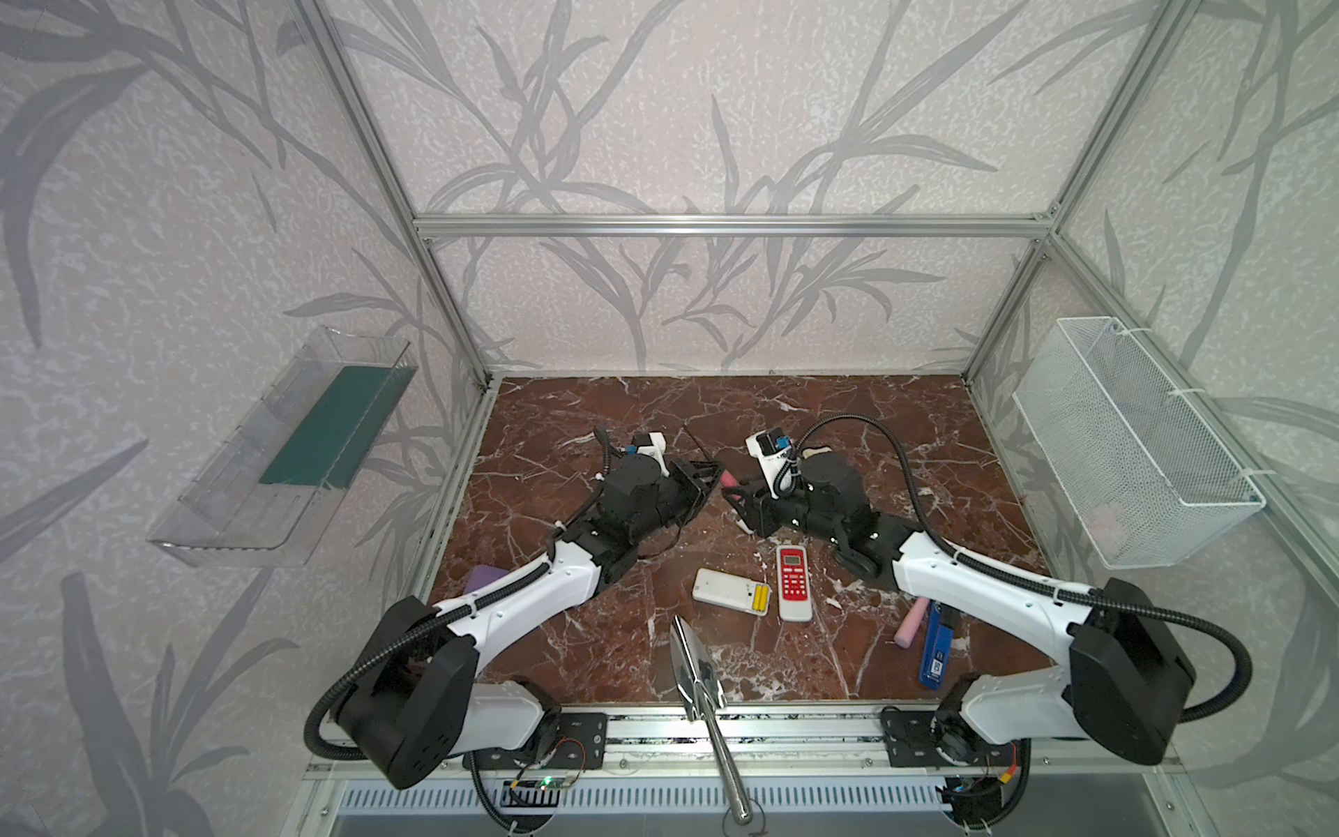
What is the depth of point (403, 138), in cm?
86.5
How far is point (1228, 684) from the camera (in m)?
0.436
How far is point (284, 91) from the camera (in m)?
0.701
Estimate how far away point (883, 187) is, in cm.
94.4
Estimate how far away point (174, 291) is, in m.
0.558
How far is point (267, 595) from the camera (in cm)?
67.8
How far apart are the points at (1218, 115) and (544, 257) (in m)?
1.080
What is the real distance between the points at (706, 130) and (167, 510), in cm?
88.3
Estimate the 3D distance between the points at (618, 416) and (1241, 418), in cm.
102.4
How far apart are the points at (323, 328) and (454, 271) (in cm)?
33.9
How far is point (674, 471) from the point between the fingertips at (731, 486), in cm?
11.5
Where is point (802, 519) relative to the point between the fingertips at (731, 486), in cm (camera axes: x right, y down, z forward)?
9.1, 3.0, -10.9
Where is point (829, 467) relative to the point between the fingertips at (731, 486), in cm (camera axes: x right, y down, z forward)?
11.2, -4.6, -17.5
